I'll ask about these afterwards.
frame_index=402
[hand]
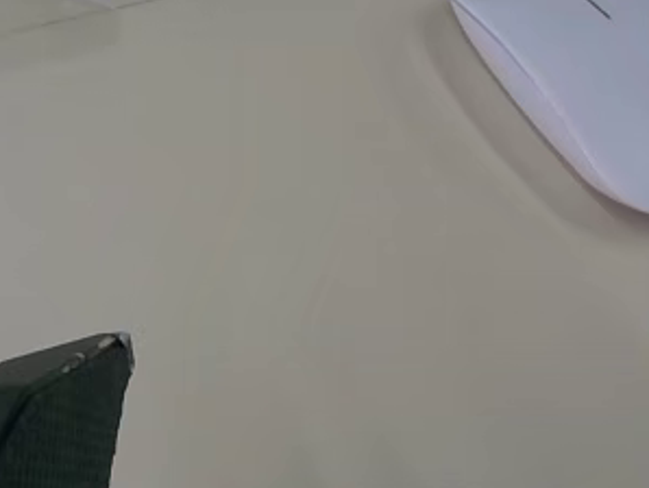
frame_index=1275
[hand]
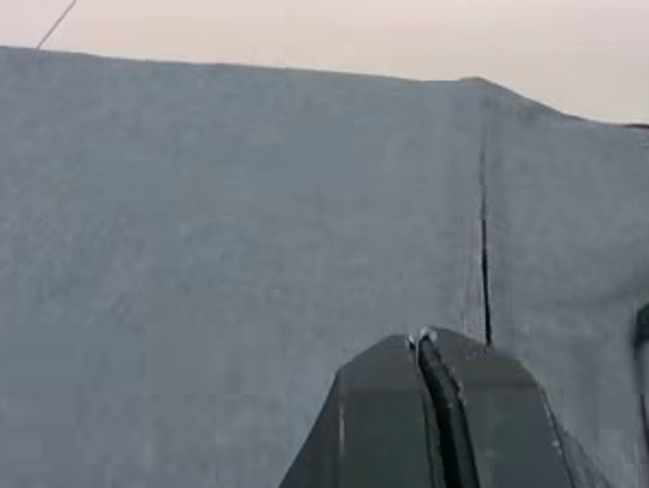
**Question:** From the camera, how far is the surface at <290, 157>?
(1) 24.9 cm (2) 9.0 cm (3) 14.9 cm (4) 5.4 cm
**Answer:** 1

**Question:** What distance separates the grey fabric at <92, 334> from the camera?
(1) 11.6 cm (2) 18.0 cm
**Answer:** 2

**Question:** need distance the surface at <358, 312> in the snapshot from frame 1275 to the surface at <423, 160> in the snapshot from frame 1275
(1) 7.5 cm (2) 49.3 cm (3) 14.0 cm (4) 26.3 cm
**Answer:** 1

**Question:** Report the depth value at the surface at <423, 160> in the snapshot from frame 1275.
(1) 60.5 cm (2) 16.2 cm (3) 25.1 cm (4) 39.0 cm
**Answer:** 3

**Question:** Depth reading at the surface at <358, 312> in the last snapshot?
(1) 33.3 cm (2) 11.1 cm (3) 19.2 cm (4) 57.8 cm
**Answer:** 3

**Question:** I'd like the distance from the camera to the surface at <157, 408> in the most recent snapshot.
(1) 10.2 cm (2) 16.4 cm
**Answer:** 2

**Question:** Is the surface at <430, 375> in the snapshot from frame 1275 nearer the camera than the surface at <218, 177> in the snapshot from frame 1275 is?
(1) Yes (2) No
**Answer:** 1

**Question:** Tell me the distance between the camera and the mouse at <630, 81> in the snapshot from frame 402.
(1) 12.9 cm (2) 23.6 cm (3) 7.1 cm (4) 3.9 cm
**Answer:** 2

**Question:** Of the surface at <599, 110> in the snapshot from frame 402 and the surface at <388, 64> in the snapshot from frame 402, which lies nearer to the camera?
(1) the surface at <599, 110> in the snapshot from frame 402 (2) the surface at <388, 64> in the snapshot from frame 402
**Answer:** 1

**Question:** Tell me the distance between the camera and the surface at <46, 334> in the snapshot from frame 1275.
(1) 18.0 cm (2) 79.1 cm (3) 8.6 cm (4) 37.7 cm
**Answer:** 1

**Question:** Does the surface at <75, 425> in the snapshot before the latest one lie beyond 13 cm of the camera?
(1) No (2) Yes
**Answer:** 1

